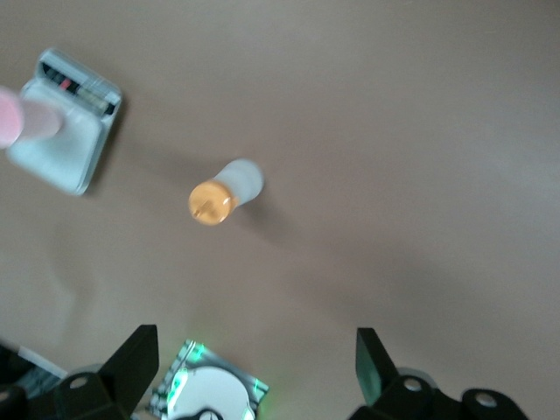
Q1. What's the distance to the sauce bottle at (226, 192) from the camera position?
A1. 417 mm

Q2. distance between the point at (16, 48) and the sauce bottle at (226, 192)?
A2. 476 mm

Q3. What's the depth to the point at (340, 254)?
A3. 579 mm

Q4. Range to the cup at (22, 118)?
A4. 467 mm

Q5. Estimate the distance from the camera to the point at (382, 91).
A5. 498 mm

